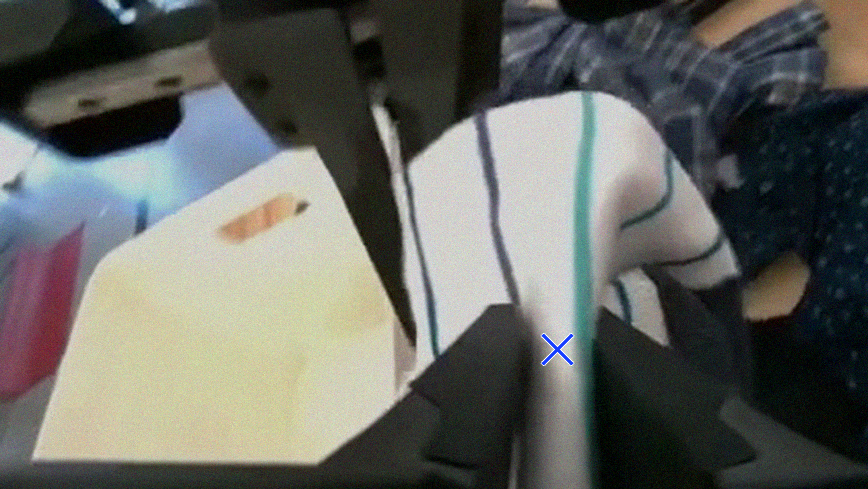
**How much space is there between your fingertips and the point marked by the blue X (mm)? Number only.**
15

